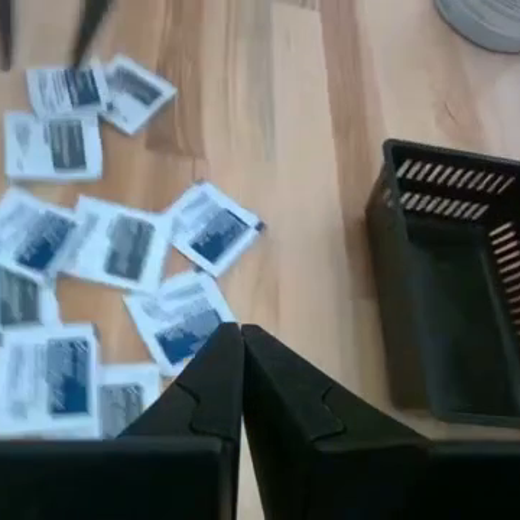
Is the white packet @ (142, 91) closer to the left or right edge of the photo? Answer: left
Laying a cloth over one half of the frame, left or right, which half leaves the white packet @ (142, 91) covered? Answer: left
